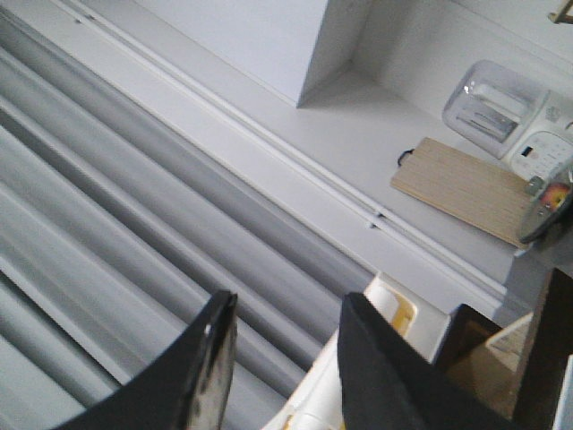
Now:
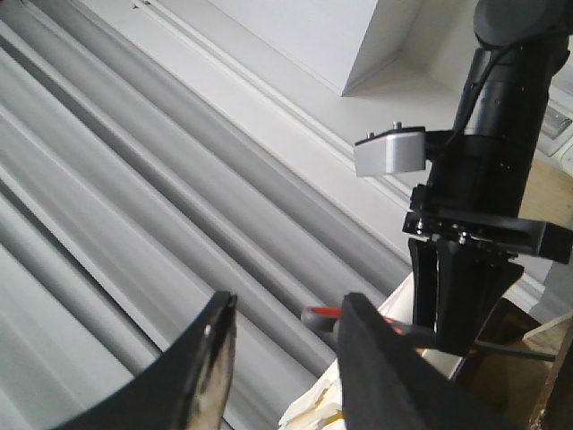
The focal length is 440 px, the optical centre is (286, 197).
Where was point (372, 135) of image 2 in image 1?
moved
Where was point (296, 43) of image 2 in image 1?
[248, 56]
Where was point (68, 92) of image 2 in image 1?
[7, 113]
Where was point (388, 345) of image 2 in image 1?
on the gripper
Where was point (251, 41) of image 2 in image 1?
[202, 55]
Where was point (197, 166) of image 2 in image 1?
[149, 184]
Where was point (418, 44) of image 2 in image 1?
[368, 54]
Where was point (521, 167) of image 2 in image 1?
moved
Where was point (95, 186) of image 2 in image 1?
[38, 211]
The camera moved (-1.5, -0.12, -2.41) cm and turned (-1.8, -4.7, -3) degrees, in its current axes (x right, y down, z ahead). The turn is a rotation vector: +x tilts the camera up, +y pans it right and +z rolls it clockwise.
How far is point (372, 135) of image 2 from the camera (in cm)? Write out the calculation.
Same point in image 1: it moved, so can't triangulate
Depth ≈ 28.5 cm
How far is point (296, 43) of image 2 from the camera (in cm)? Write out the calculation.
Same point in image 1: (248, 56)
Lens distortion: small
Corrected for the turn = (248, 56) rotated by (1.8, 4.7, 3) degrees = (292, 40)
Disparity in x = 292 − 296 = -4 px, too small to triangulate
Depth ≈ 139.7 cm
